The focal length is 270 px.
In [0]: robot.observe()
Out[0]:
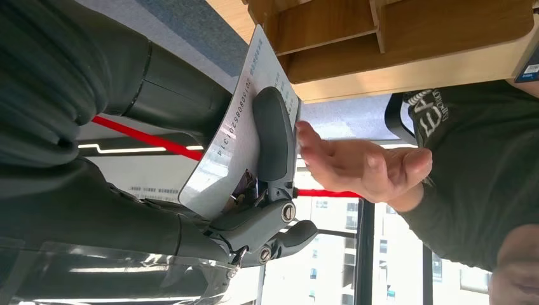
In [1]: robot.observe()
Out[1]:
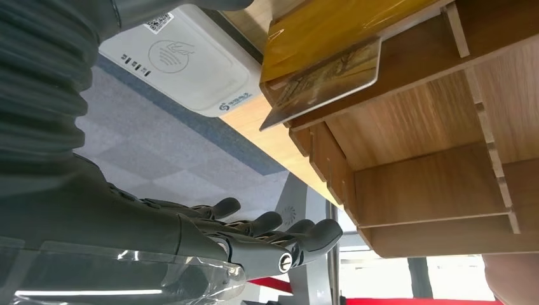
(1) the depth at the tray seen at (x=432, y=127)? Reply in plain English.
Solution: Approximately 204 millimeters.
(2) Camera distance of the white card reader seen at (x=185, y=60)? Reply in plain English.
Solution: 209 millimeters or so.
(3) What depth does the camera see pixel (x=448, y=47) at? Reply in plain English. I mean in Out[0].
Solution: Around 215 millimeters.
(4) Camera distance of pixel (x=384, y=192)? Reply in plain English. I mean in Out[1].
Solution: Somewhere near 226 millimeters.
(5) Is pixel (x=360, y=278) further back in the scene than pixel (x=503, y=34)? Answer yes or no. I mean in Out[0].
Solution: yes
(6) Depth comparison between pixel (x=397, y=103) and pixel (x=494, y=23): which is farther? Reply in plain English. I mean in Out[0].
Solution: My answer is pixel (x=397, y=103).
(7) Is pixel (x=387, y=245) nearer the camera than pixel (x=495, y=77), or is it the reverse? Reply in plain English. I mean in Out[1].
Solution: Should be pixel (x=495, y=77).
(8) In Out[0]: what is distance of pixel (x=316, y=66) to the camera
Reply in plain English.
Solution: Its depth is about 277 millimeters.
